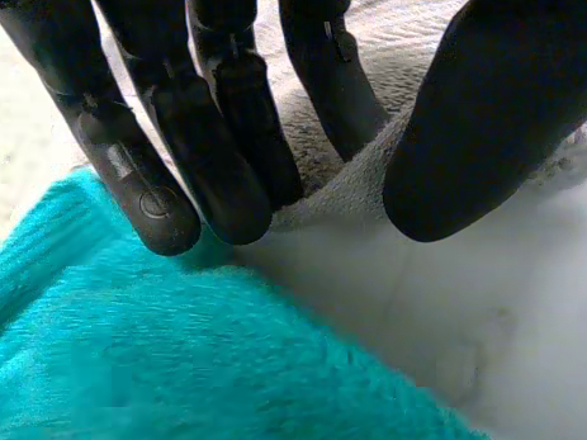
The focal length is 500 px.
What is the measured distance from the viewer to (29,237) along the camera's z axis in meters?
0.190

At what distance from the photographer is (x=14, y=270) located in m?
0.181

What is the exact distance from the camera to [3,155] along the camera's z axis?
553 millimetres

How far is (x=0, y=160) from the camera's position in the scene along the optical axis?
55.3 cm
